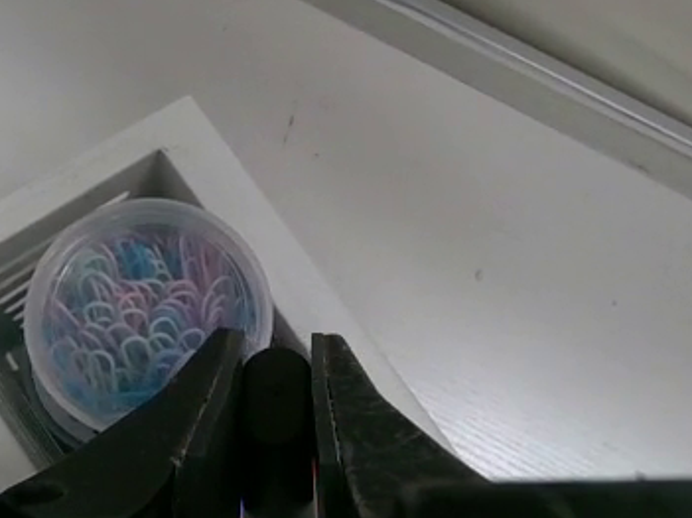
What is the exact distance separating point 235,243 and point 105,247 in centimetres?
3.3

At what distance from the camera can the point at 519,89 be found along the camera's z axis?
1.318ft

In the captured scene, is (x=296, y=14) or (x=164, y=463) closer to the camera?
(x=164, y=463)

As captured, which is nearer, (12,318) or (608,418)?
(12,318)

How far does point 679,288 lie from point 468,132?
0.419ft

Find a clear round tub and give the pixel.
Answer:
(146, 302)

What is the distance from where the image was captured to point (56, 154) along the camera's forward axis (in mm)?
343

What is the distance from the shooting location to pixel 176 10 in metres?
0.374

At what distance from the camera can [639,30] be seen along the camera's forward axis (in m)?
0.382

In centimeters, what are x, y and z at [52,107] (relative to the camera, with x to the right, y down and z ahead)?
(-13.6, -7.0, 34.9)

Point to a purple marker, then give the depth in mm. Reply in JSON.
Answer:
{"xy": [276, 467], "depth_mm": 125}

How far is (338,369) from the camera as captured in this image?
119 millimetres

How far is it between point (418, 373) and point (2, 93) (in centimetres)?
22.9

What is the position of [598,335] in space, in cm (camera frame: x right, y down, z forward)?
(11.8, 3.6, 36.8)

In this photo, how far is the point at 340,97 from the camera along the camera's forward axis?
37.8 centimetres

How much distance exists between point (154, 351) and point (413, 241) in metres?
0.192

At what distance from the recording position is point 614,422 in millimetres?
358

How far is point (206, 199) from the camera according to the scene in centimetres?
21.8

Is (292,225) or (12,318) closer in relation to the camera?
(12,318)
